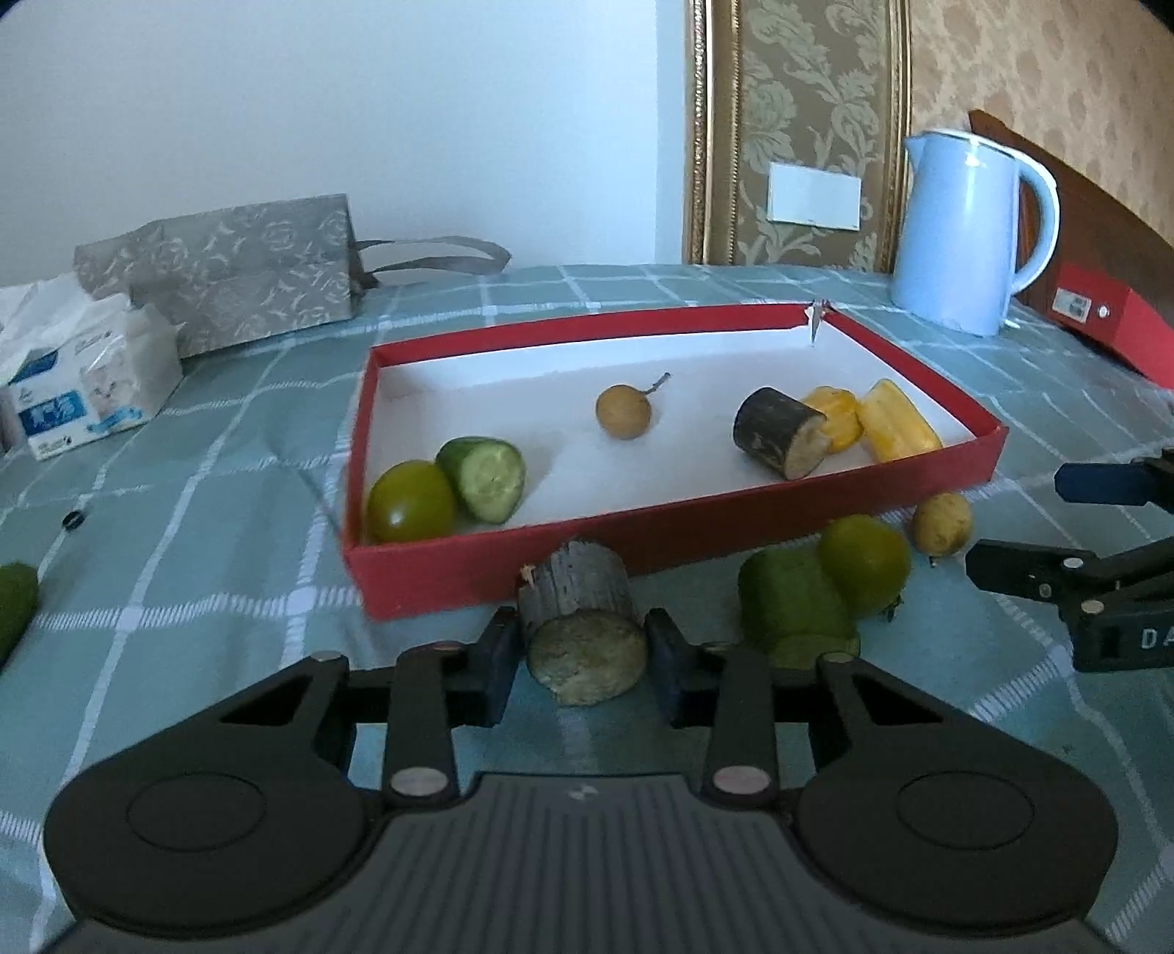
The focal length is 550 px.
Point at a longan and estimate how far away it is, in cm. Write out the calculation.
Location: (624, 412)
Endpoints: (630, 384), (641, 434)
Size in the image = √((641 − 630)² + (434 − 384)²) = 51 px
Physical size ≈ 2.5 cm
Distance from the camera = focal length × physical size ÷ size in the image = 550 × 2.5 ÷ 51 = 27.0 cm
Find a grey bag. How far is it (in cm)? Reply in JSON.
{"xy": [221, 272], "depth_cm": 38.0}
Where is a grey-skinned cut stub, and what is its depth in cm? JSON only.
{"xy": [584, 632], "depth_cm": 13.1}
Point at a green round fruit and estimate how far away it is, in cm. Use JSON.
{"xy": [409, 503], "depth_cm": 18.0}
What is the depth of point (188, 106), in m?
0.468
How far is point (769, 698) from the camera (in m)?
0.081
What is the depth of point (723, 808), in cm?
5.6
